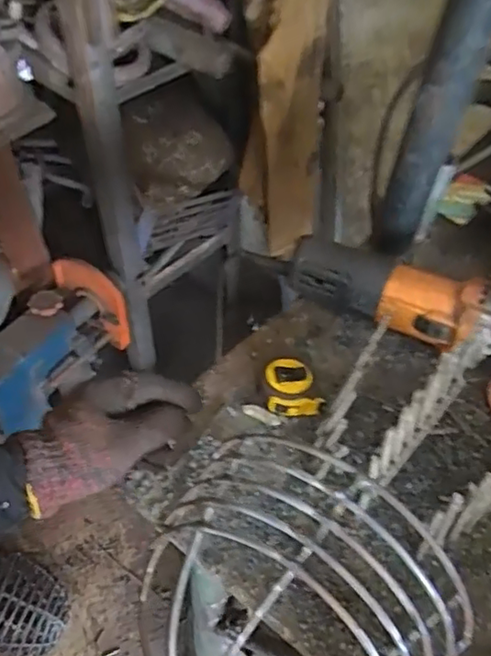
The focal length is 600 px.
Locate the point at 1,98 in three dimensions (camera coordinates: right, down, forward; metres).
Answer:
(-0.392, -0.354, 1.062)

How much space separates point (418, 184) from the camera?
25.21 inches

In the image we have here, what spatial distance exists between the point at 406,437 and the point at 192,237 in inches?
43.48

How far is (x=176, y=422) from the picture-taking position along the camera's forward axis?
1.545ft

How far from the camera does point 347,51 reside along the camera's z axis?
3.989ft

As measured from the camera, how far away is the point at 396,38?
116.0 cm

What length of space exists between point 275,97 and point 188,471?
77.1cm

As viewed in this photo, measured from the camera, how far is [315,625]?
0.43 m

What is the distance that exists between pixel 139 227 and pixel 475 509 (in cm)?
104.5

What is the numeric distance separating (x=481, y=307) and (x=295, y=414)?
20.2 cm

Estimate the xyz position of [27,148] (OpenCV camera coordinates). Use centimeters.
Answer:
(-49.8, -39.3, 149.2)

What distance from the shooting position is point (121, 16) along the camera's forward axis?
1.17 metres

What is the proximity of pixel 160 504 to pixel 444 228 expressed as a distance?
50.1 centimetres

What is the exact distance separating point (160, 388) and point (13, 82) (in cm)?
79.9

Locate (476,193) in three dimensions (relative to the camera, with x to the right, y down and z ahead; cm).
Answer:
(29.3, -16.1, 80.0)

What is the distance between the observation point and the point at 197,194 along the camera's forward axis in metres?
1.38

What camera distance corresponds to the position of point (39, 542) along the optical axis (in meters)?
1.37

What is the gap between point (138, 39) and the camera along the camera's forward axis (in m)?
1.18
